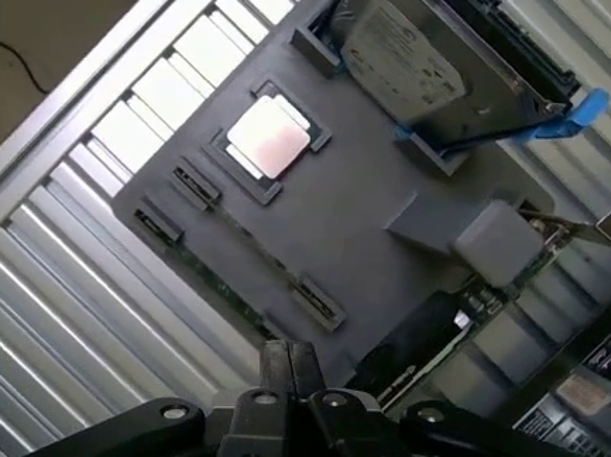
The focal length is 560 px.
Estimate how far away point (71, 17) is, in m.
1.204
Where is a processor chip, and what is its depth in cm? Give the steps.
Pixel: (268, 136)
Edges: (241, 164), (295, 110)
Apparent span = sqrt((295 - 241)**2 + (164 - 110)**2) = 76 px
Real span ~ 4.8 cm
Distance = focal length * real span / apparent span = 560 * 4.8 / 76 = 35.4 cm
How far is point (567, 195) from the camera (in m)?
0.373
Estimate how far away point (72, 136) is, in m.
0.374
